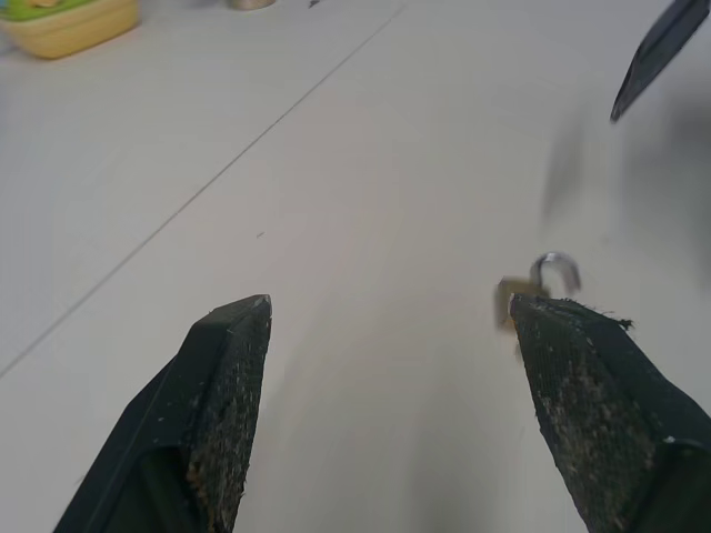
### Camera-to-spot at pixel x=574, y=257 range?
22.0 cm

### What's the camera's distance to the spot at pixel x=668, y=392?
6.2 cm

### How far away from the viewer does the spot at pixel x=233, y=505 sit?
7.3 cm

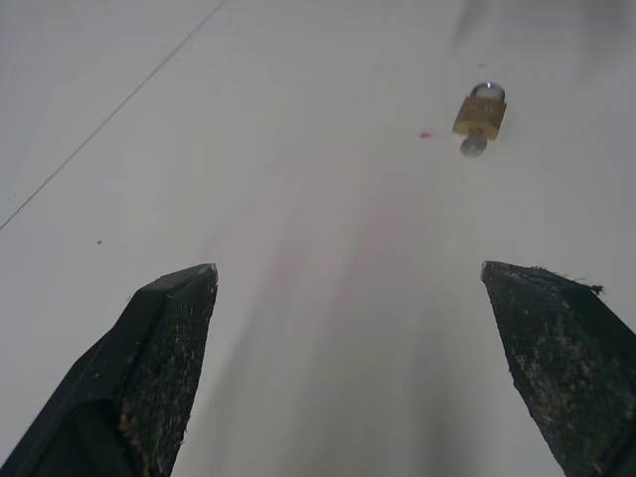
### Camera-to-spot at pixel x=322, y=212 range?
19.7 cm

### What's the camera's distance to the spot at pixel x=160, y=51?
30.6 cm

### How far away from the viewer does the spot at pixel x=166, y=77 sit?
28.2 cm

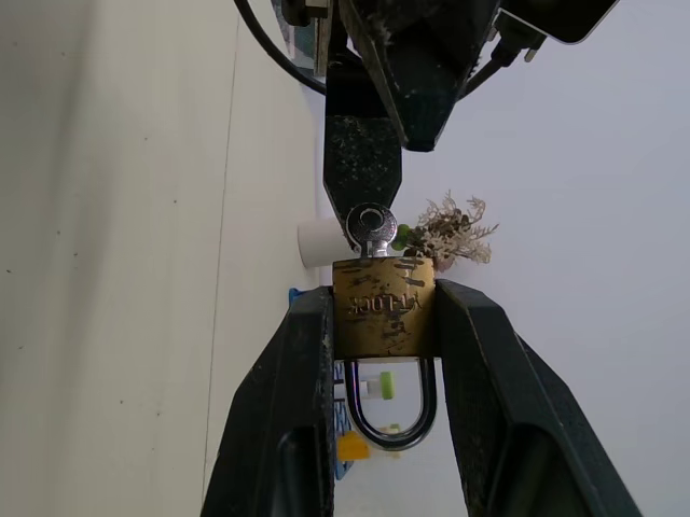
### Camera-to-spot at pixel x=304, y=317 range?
8.3 cm

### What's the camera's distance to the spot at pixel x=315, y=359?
7.1 cm

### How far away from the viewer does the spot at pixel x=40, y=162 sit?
18.7 cm

